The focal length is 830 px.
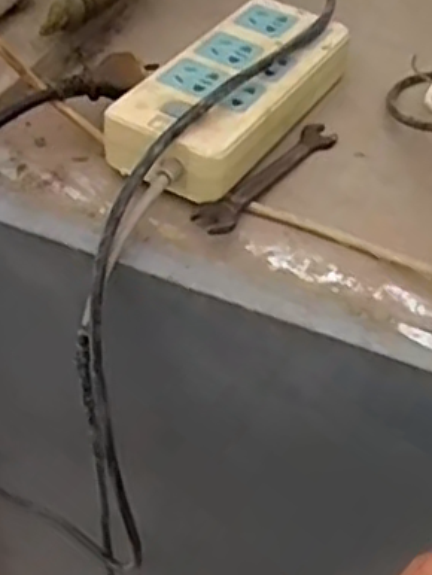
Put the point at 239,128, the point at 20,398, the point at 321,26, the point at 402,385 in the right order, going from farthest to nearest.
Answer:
the point at 20,398
the point at 321,26
the point at 239,128
the point at 402,385

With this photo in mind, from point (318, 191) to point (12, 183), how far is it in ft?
0.58

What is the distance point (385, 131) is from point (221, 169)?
0.443ft

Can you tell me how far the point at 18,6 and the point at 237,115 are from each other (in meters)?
0.21

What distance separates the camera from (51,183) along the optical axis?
50.1 centimetres

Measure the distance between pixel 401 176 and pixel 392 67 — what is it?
120 mm

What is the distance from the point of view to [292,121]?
539 mm

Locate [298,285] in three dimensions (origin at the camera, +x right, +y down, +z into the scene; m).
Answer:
(0.044, -0.001, 0.447)

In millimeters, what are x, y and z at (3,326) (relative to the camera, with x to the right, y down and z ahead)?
(-147, 28, 588)

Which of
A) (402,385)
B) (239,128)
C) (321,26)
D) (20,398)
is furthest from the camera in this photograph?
(20,398)

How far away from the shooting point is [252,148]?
0.49 m

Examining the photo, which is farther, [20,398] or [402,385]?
[20,398]

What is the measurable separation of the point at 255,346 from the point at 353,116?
0.19 metres

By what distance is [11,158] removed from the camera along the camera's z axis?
51.7 cm

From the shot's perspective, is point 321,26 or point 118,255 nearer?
point 118,255

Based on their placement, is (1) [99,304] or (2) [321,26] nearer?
(1) [99,304]

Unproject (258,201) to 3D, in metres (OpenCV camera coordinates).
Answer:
(0.025, -0.049, 0.484)

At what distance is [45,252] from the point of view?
1.636 feet

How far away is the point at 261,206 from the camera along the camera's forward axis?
1.582ft

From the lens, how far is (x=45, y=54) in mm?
577

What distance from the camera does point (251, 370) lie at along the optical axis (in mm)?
472

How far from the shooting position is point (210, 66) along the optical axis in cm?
52.4

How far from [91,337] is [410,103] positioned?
0.875 ft
